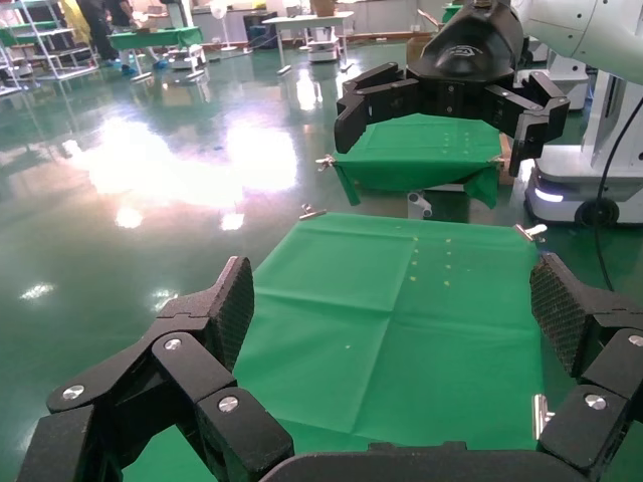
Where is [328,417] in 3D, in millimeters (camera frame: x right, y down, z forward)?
(11, 254, 626)

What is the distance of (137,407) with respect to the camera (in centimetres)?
10.3

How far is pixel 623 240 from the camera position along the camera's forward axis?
1350 millimetres

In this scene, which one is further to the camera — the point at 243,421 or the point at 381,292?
the point at 381,292

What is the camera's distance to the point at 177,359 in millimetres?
104

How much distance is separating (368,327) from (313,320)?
9.9 cm

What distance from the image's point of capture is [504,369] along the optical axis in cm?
67.4

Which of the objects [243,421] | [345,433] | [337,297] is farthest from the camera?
[337,297]

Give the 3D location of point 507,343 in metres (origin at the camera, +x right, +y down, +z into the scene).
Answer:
(0.320, 0.177, 0.720)

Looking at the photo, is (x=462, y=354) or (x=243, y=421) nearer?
(x=243, y=421)

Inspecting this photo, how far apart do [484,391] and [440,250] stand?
382 millimetres

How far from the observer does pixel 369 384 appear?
0.670 m

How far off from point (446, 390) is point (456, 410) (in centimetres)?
3.8

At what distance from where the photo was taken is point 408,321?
2.550 ft

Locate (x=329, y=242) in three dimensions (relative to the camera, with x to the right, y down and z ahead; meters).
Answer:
(0.020, 0.004, 1.004)

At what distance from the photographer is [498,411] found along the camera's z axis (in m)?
0.614

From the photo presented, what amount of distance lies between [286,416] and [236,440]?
592 millimetres

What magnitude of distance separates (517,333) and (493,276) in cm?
16.7

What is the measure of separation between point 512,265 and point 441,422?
436 mm

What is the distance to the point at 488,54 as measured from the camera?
291 millimetres

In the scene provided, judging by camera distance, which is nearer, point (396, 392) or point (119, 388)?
point (119, 388)

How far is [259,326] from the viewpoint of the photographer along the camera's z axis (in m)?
0.786

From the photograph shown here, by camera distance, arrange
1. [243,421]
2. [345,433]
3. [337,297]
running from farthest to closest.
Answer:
[337,297]
[345,433]
[243,421]
